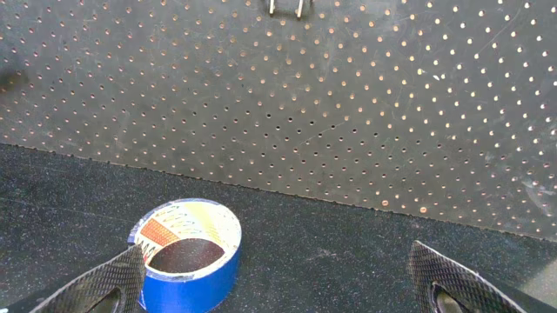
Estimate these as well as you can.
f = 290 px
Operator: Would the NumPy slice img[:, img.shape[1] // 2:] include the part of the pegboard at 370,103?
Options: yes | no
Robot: yes
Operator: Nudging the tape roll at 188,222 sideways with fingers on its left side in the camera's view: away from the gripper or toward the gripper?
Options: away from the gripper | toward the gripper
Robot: toward the gripper
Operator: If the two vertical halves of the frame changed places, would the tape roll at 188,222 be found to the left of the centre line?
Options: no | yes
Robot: no
